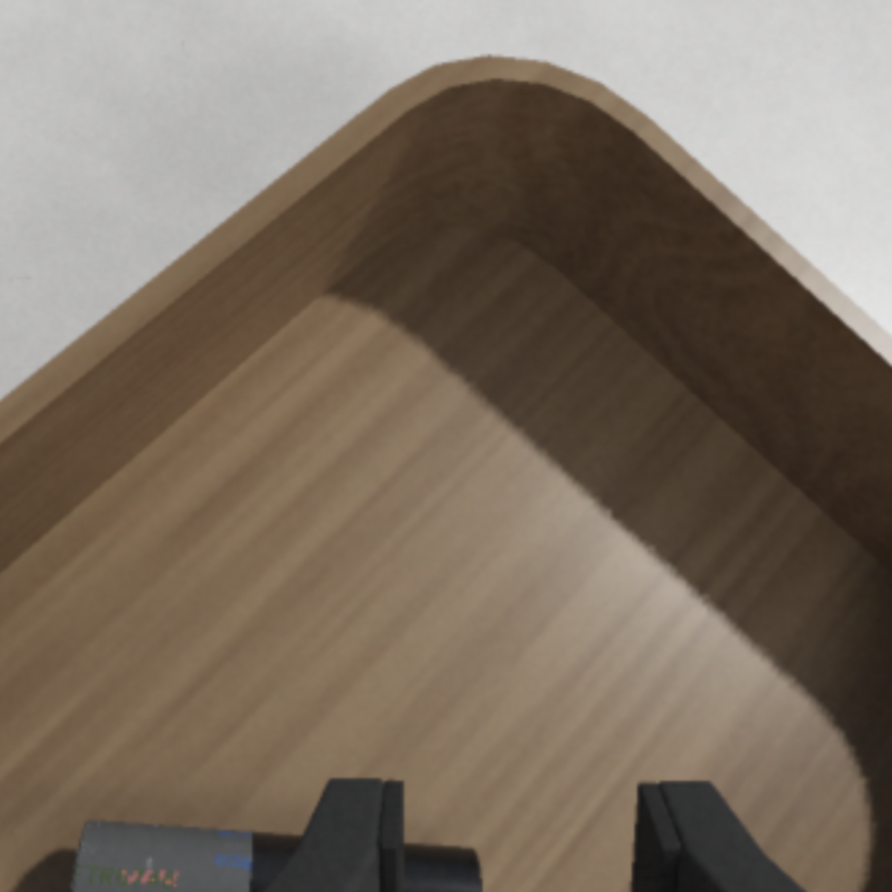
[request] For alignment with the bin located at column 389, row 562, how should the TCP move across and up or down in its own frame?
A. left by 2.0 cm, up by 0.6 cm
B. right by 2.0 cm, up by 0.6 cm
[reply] A
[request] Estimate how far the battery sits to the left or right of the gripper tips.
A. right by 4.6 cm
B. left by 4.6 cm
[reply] B
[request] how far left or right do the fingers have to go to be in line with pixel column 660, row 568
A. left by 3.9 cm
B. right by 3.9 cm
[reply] B
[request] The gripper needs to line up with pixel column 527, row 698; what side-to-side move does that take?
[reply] Right by 0.8 cm.
